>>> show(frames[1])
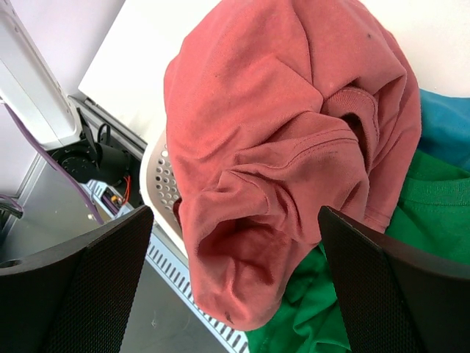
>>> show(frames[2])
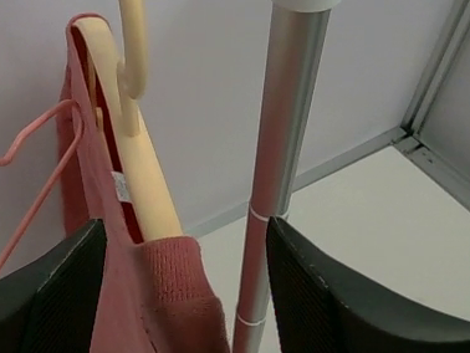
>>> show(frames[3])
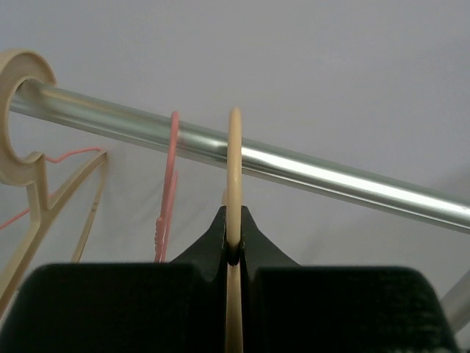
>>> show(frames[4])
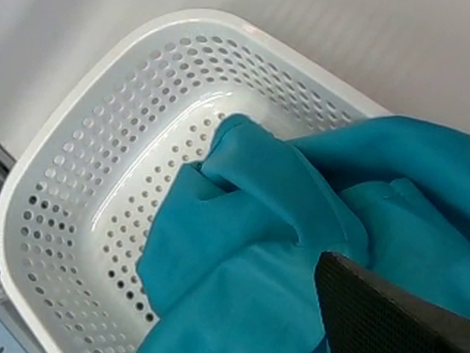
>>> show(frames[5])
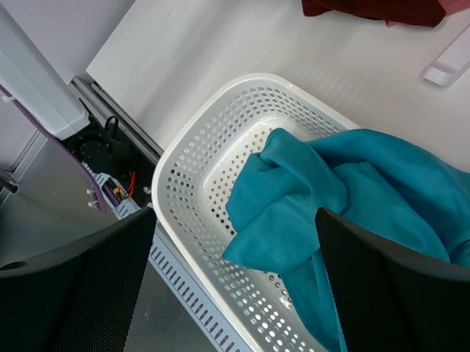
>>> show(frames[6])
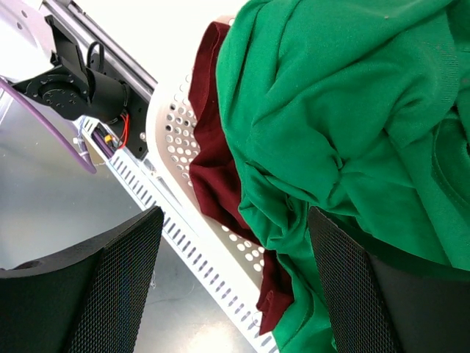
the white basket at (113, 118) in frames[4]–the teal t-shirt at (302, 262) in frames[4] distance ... 7.4 in
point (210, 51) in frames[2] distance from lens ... 19.7 in
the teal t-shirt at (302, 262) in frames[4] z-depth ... 12.4 in
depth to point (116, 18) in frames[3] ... 12.6 in
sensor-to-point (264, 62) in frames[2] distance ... 22.2 in
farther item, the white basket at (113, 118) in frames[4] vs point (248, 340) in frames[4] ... The white basket at (113, 118) in frames[4]
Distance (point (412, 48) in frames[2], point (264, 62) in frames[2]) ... 11.9 in
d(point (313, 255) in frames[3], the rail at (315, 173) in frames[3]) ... 16.5 in
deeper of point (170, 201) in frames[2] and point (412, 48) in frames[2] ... Point (412, 48) in frames[2]
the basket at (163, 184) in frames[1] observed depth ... 15.4 in
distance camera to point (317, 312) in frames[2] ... 3.8 in
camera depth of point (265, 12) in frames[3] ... 12.2 in
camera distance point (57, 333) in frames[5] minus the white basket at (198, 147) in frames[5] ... -13.7 in
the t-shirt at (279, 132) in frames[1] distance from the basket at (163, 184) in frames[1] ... 9.6 in
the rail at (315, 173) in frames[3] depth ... 5.8 in
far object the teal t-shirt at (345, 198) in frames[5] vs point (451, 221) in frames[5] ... The teal t-shirt at (345, 198) in frames[5]
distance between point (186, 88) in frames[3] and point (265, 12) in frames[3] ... 5.0 in
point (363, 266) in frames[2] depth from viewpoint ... 27.4 in
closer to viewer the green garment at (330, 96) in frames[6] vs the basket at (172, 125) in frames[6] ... The green garment
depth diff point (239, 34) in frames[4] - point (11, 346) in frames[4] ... -3.4 in
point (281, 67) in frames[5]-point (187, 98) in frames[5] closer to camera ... Point (281, 67) in frames[5]
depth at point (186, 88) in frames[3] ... 14.2 in
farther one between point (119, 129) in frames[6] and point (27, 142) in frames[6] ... Point (27, 142) in frames[6]
